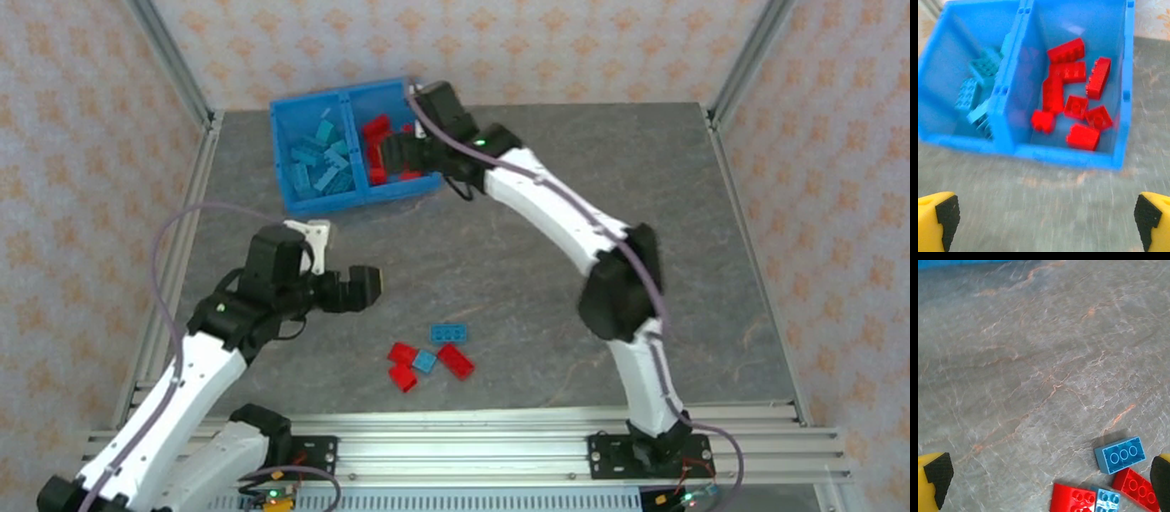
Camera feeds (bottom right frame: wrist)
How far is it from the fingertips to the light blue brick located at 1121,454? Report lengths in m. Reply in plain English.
About 0.216 meters straight-line.
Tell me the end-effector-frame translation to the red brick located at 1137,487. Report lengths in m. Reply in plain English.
0.111 meters to the right, 0.161 meters down and 0.115 meters forward to reach the red brick located at 1137,487.
